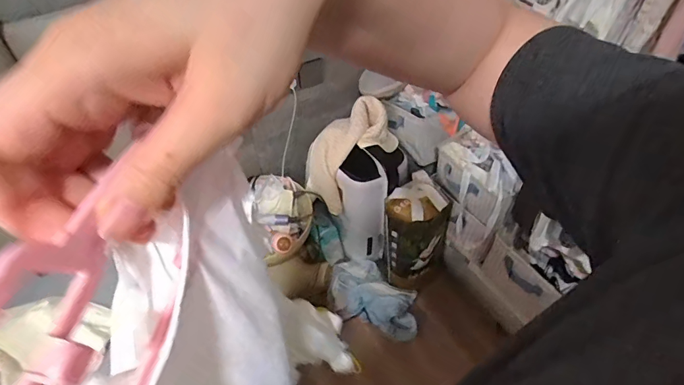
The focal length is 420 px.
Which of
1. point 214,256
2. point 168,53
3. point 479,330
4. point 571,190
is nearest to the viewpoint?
point 168,53

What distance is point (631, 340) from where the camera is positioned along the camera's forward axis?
21.1 centimetres

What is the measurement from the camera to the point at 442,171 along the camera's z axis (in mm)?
1350

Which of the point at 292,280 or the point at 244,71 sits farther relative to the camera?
the point at 292,280

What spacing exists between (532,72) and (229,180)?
21.0 cm

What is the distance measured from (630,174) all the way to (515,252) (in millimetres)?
1105

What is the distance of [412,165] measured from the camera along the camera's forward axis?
1.448m

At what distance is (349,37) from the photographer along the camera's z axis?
0.711 feet

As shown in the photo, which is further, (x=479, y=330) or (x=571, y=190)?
(x=479, y=330)

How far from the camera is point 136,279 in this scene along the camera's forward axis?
0.187m

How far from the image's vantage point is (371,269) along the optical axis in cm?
158.5

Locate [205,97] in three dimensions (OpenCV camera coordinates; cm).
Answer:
(-4.3, -3.0, 13.3)

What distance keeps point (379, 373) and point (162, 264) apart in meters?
1.369

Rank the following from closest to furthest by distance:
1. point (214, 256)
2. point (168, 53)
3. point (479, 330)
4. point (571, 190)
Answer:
point (168, 53)
point (214, 256)
point (571, 190)
point (479, 330)

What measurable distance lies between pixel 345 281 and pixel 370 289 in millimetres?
96

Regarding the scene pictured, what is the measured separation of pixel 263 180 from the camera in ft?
4.764

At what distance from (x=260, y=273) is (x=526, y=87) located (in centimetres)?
21.5

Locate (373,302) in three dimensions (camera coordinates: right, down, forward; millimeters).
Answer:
(116, 402, 1517)

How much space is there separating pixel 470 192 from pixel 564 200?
93.5 centimetres

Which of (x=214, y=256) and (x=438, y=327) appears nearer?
(x=214, y=256)

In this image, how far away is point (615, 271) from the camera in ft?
0.766

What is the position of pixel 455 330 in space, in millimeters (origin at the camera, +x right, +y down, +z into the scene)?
(393, 481, 1449)

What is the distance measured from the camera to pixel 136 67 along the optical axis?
126mm
